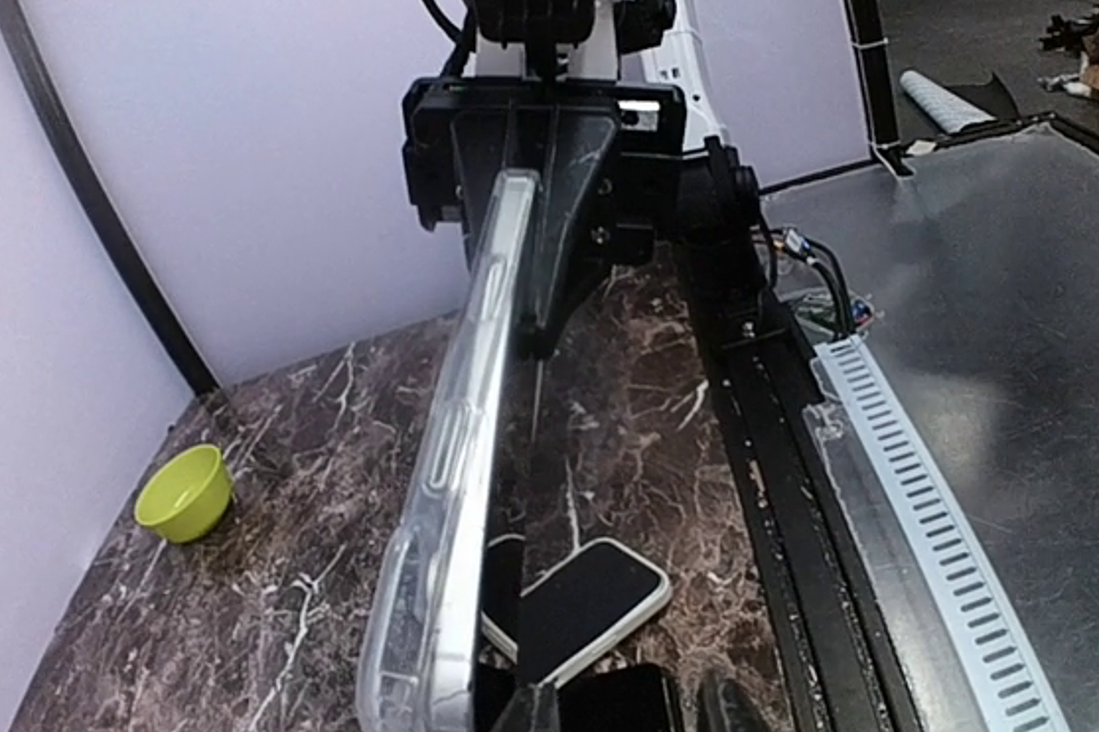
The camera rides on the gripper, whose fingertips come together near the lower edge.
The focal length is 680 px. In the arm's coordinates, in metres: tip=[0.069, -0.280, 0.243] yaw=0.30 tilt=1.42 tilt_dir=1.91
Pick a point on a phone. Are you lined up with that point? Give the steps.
Phone: pixel (604, 590)
Spot straight below the gripper: below the picture
Error right in the picture ~ -0.074 m
Error up in the picture ~ 0.195 m
Picture right, in the arm's axes = (cos(yaw), sin(yaw)) = (cos(0.30), sin(0.30)) = (0.955, 0.296)
Picture up, in the arm's axes = (-sin(yaw), cos(yaw)) = (-0.296, 0.955)
Move = error right * picture right + error up * picture up = -0.074 * (0.955, 0.296) + 0.195 * (-0.296, 0.955) = (-0.128, 0.164) m
New position = tip + move = (0.069, -0.280) + (-0.128, 0.164) = (-0.059, -0.116) m
Length of the move = sqrt((-0.128)**2 + 0.164**2) = 0.208 m
Lined up (within 0.02 m)? 0.208 >= 0.02, so no
